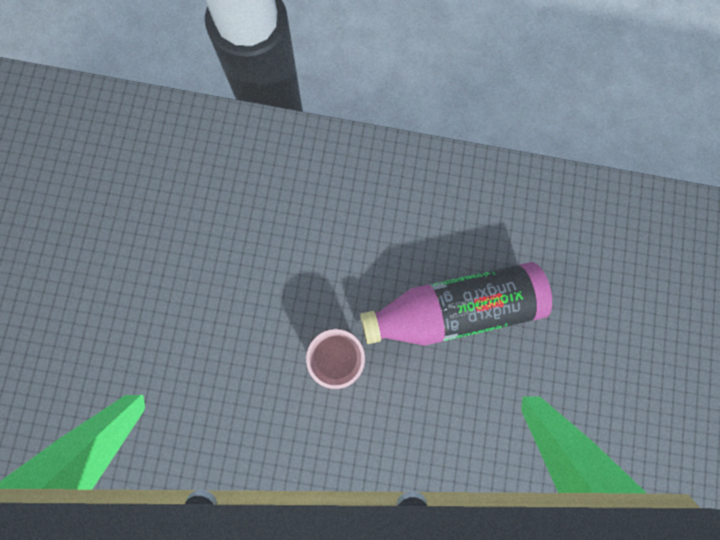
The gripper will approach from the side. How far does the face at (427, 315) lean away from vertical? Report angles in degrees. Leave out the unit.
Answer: 86
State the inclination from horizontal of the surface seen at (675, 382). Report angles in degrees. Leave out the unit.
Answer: 0
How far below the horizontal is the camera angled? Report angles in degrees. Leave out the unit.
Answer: 81
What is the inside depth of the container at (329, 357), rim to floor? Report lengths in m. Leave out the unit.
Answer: 0.048
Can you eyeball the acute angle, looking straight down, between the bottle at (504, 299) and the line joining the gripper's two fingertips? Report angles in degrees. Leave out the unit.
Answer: 13
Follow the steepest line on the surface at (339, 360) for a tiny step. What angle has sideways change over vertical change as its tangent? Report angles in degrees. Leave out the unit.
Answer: 90
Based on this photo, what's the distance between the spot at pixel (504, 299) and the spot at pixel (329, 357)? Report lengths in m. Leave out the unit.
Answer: 0.178
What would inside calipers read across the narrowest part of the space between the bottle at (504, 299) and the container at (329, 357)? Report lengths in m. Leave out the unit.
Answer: 0.008
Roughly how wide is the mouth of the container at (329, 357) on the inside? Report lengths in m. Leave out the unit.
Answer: 0.047
